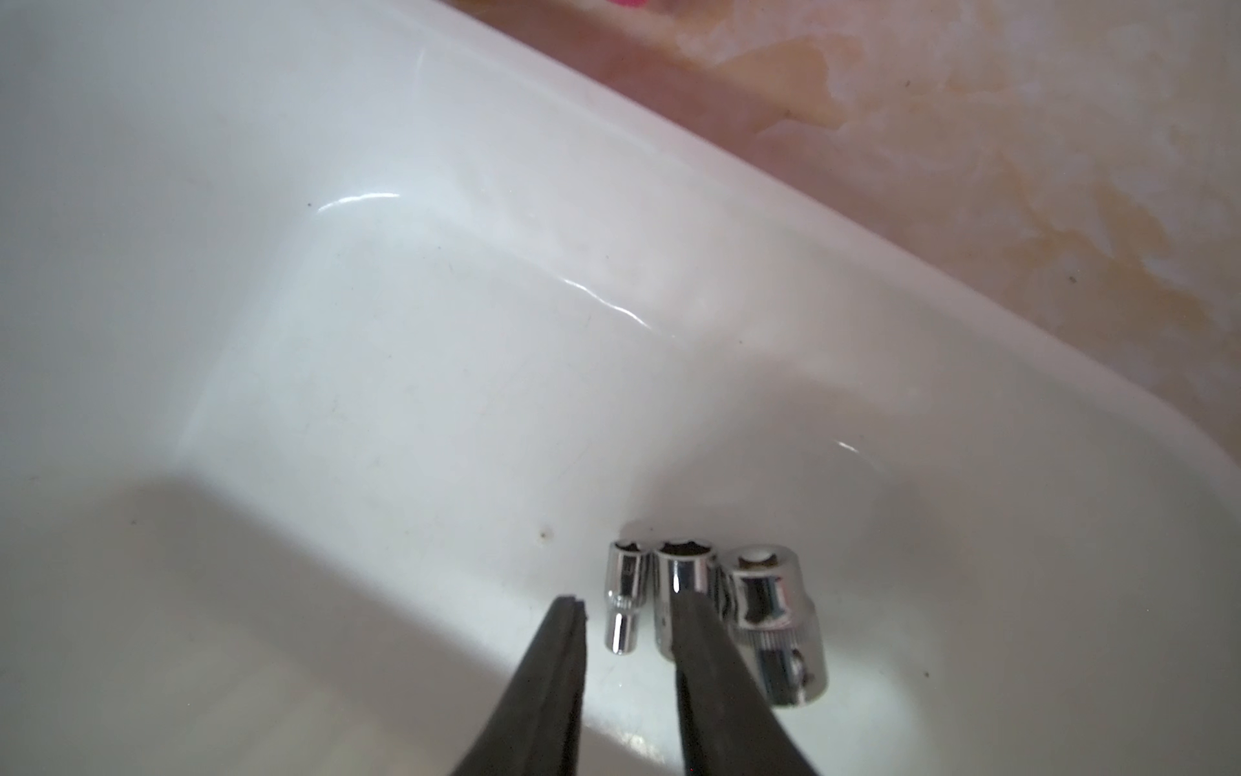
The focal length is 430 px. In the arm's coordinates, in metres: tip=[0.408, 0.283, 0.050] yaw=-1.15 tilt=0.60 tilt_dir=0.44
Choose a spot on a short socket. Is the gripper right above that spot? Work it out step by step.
Short socket: at (769, 612)
Where the gripper would land: (625, 593)
Gap right in the picture ≈ 0.035 m
Gap up in the picture ≈ 0.000 m
Picture right, in the arm's axes = (cos(yaw), sin(yaw)) = (cos(-1.15), sin(-1.15)) = (0.408, -0.913)
Picture up, in the arm's axes = (-sin(yaw), cos(yaw)) = (0.913, 0.408)
Move = gap right × picture right + gap up × picture up = 0.035 × (0.408, -0.913) + 0.000 × (0.913, 0.408) = (0.014, -0.032) m
Goal = tip + move = (0.408, 0.283) + (0.014, -0.032) = (0.422, 0.251) m
Distance to move = √(0.014² + (-0.032)²) = 0.035 m
Lined up (within 0.02 m)? 0.035 ≥ 0.02, so no
